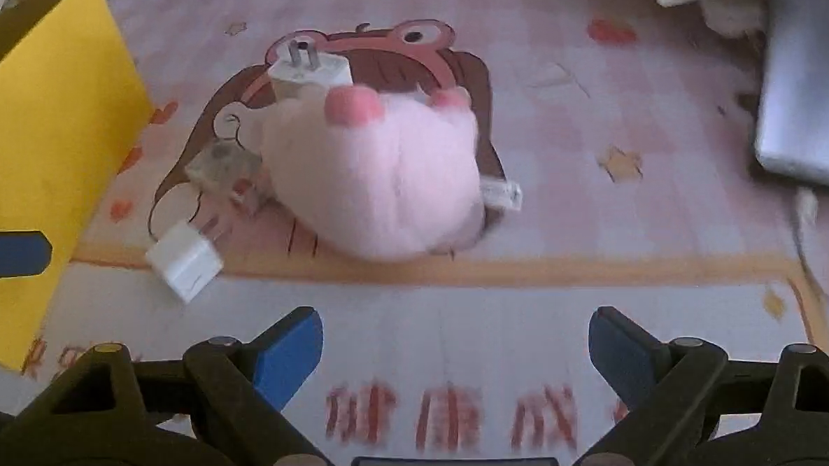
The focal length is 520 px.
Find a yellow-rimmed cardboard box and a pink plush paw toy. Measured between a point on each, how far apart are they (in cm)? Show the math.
Yellow-rimmed cardboard box: at (29, 102), depth ~ 21.3 cm
Pink plush paw toy: at (374, 171), depth ~ 19.0 cm
Offset in the image plane ~ 20.8 cm
Depth offset = 21.3 - 19.0 = 2.3 cm
Distance = sqrt(offset in the image plane**2 + depth offset**2) = sqrt(20.8**2 + 2.3**2) = 20.9 cm
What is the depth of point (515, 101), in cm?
31.7
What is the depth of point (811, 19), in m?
0.250
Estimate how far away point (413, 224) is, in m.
0.202
